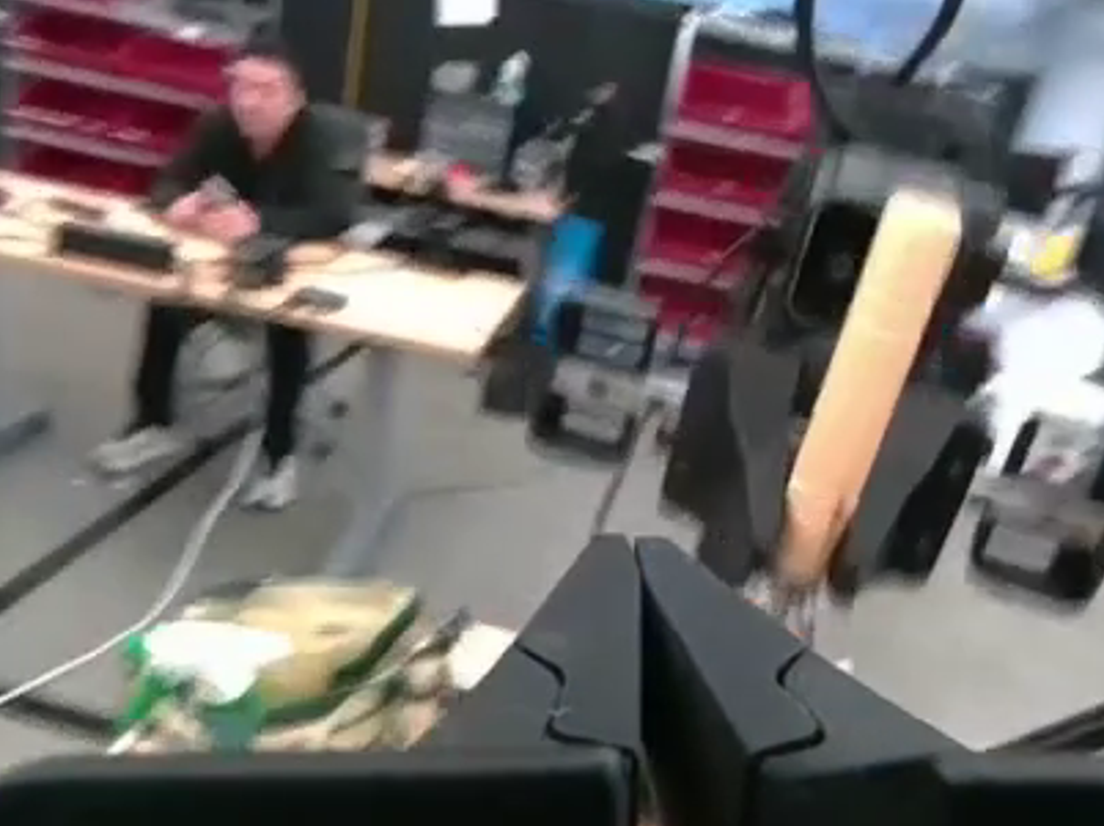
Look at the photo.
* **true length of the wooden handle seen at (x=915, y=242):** 9.3 cm
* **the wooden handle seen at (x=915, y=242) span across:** 1.7 cm
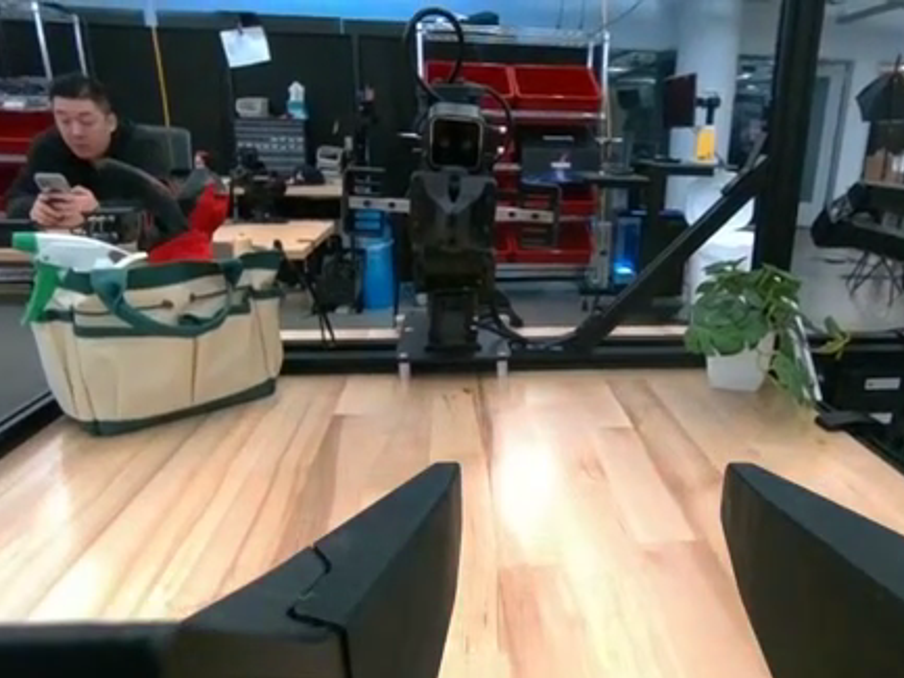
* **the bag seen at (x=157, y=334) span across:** 13.5 cm
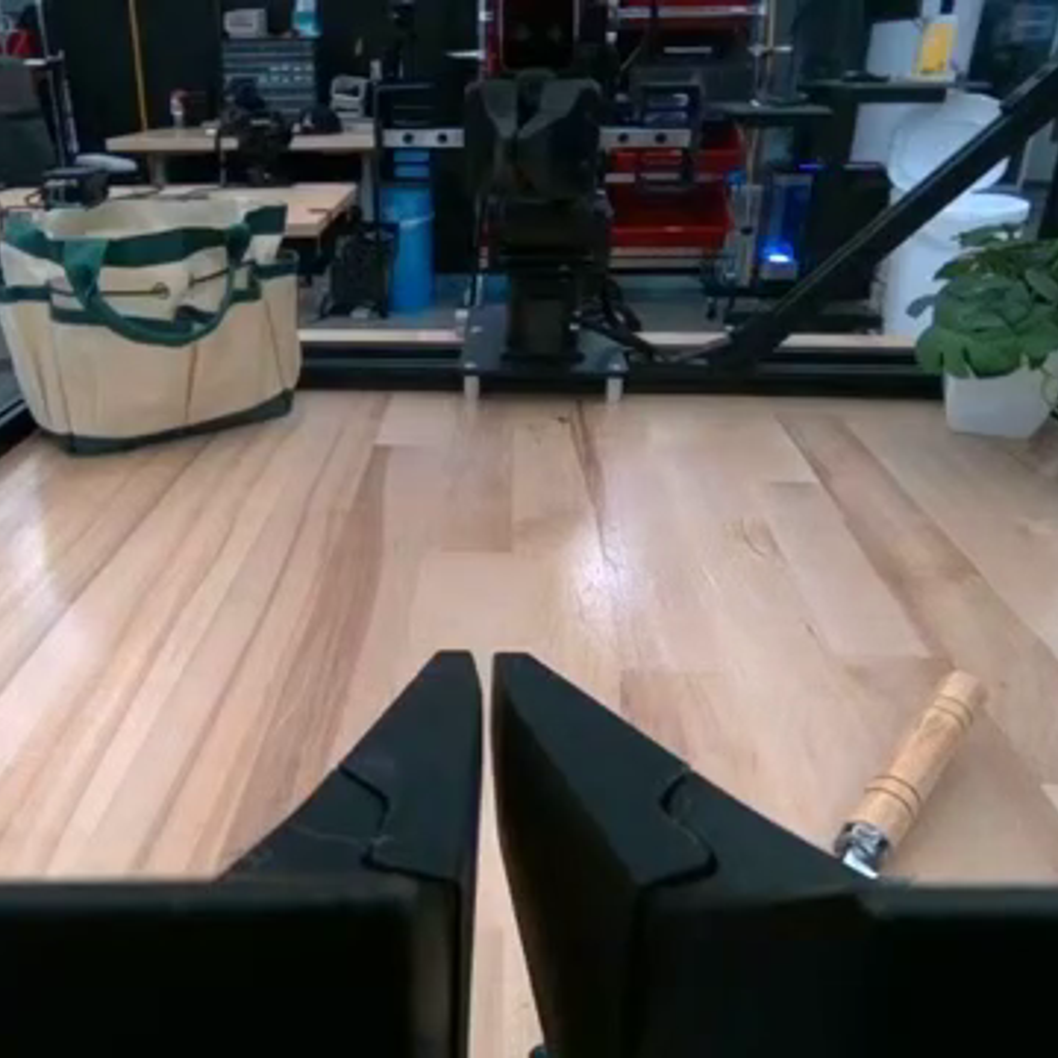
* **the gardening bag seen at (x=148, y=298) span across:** 19.2 cm
